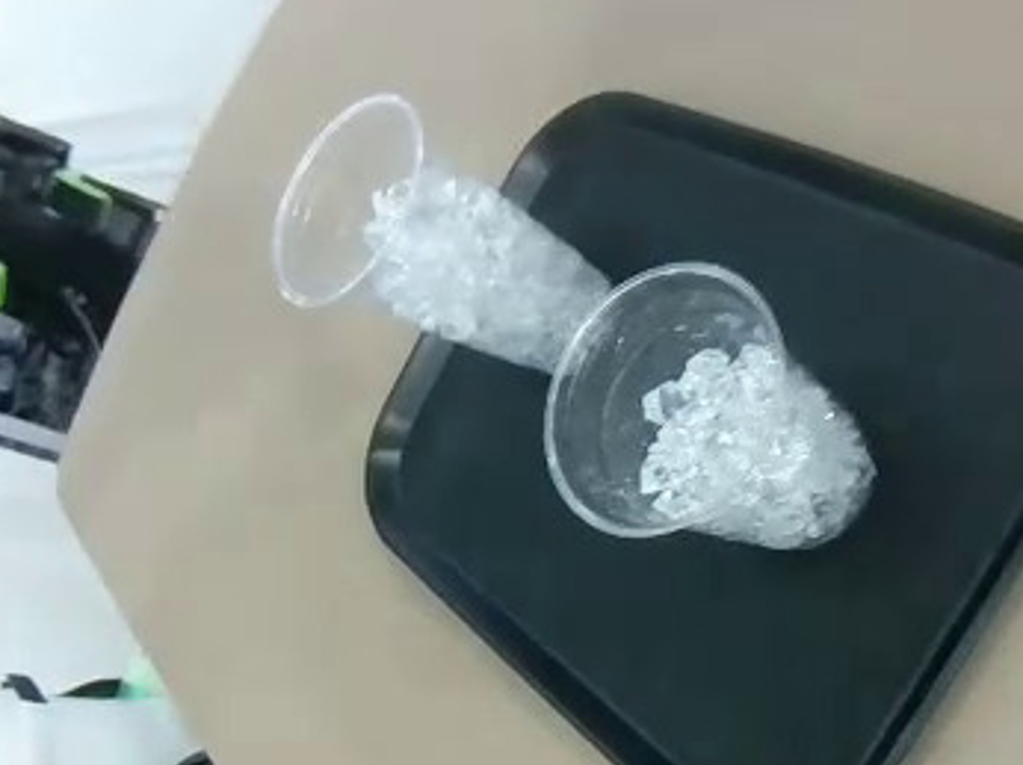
I'm about to grab the cup at [684, 417]. How wide is it, in m? Reply in plain English.
=> Just about 0.084 m.
What distance is the black tray at [758, 683] from the camera at, in m? Reply in plain English.
=> I'd say 0.410 m.
